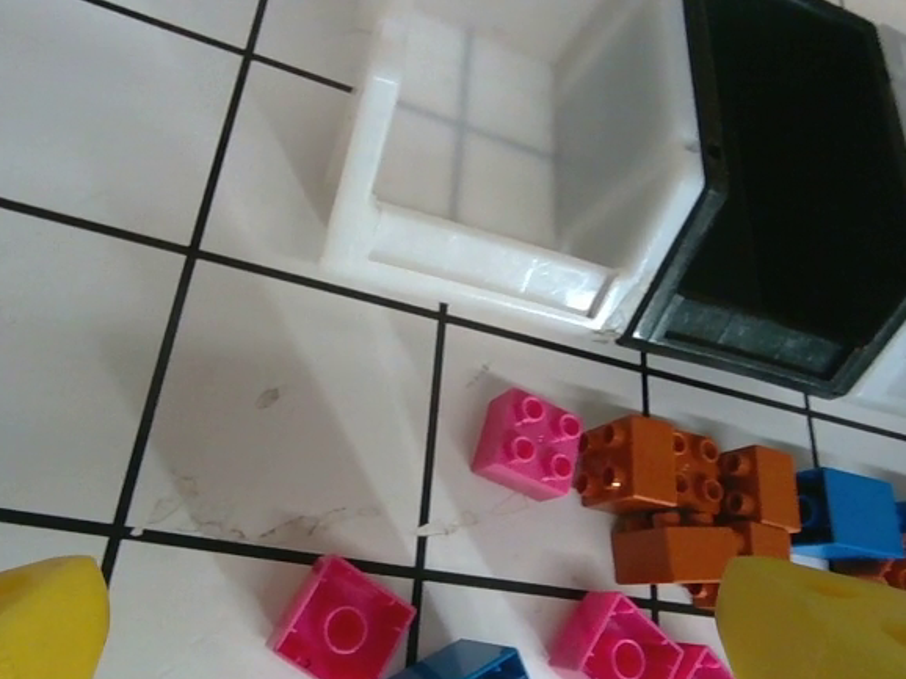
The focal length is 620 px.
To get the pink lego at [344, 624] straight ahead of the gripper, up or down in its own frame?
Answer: Down
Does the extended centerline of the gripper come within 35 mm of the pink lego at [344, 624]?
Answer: No
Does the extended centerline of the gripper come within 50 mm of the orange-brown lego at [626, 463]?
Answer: No
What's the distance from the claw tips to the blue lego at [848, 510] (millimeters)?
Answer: About 243 mm
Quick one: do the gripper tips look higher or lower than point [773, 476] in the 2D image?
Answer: Lower
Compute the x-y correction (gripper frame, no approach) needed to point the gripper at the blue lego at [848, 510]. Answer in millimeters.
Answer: Right by 181 mm, down by 95 mm
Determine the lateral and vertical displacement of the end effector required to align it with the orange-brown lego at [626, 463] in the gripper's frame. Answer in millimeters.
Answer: Right by 80 mm, down by 62 mm
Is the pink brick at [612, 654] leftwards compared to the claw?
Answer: No
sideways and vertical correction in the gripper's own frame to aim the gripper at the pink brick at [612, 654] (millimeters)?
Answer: Right by 69 mm, down by 108 mm
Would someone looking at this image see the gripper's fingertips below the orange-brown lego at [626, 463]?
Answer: Yes
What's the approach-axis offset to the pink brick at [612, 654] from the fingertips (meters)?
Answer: About 0.073 m
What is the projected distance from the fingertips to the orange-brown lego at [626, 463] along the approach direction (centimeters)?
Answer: About 11.8 cm
